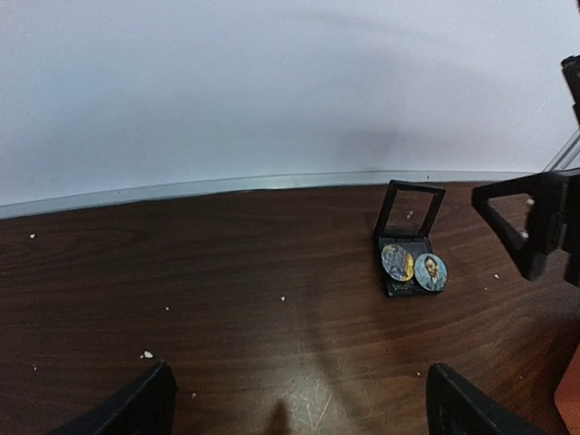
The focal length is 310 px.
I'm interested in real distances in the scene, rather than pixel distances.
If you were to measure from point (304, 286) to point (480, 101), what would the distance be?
0.343 metres

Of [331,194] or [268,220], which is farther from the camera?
[331,194]

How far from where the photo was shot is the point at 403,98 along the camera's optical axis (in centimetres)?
32.9

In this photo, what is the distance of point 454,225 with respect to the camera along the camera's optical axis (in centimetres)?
37.8

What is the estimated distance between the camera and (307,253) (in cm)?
32.0

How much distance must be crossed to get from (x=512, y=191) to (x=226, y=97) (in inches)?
10.50

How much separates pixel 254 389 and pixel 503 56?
468mm

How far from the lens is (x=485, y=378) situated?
0.262 m

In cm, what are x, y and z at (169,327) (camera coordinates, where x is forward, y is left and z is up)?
(25.3, 11.7, -9.2)

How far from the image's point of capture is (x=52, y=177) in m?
0.296

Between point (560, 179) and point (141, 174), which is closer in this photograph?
point (560, 179)

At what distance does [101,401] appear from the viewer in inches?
7.86

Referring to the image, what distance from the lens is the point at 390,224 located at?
0.359 metres

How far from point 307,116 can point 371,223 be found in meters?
0.145

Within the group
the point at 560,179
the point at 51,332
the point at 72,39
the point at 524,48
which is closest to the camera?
the point at 560,179

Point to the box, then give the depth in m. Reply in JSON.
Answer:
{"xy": [393, 288], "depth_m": 0.301}

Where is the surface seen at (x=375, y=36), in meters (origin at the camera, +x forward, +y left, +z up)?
(0.258, -0.078, 0.190)

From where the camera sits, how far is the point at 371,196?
1.252 feet
